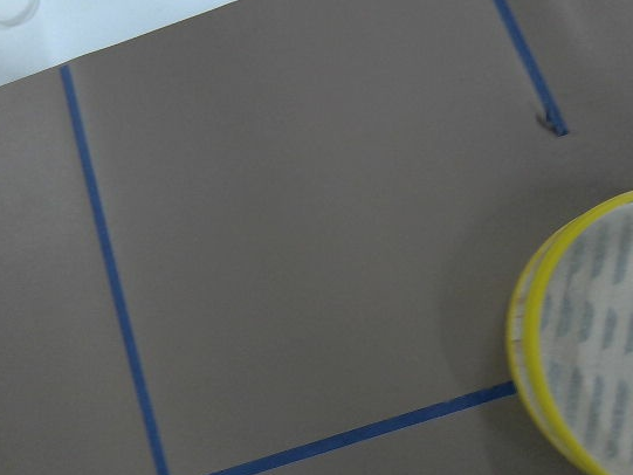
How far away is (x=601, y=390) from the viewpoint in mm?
384

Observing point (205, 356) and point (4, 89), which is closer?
point (205, 356)

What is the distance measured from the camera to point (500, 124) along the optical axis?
45.3 centimetres

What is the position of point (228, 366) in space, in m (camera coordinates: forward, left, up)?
(0.450, 0.072, -0.106)

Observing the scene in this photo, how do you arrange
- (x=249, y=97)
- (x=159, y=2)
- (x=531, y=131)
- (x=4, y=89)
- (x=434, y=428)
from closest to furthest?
(x=434, y=428) → (x=531, y=131) → (x=249, y=97) → (x=4, y=89) → (x=159, y=2)

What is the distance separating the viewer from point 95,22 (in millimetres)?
617

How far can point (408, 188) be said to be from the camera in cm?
45.4

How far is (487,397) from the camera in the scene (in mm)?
419

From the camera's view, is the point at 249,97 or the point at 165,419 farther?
the point at 249,97

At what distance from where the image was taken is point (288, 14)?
498mm

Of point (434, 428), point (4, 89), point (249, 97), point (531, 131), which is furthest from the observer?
point (4, 89)

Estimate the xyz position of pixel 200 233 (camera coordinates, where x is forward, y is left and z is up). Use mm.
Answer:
(473, 100, 4)

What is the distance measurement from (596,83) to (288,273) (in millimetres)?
303

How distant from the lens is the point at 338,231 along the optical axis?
0.456 m

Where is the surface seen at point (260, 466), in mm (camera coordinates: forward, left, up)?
(434, 44, -181)

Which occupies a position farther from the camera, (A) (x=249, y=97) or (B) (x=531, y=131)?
(A) (x=249, y=97)

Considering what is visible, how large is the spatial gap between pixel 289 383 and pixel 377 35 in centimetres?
31.1

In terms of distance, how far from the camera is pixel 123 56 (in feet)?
1.686

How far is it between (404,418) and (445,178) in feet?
0.644

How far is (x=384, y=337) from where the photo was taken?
0.437m

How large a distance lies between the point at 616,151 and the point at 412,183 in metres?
0.166

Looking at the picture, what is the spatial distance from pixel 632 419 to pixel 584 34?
12.25 inches

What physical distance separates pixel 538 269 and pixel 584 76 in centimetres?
19.1
